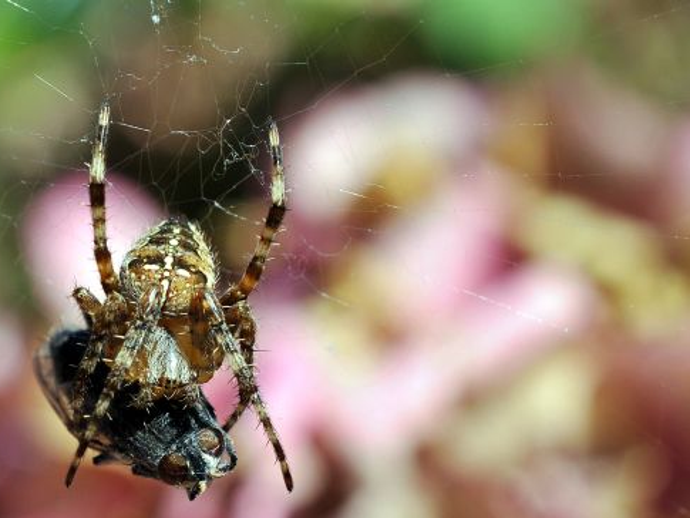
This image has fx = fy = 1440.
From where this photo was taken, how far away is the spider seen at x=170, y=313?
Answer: 4.0 inches
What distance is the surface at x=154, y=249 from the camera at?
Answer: 4.0 inches
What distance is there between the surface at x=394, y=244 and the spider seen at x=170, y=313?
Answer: 0.7 inches
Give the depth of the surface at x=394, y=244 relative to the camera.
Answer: 4.2 inches
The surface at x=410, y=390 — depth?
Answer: 3.8 inches
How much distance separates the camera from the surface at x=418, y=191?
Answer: 4.2 inches
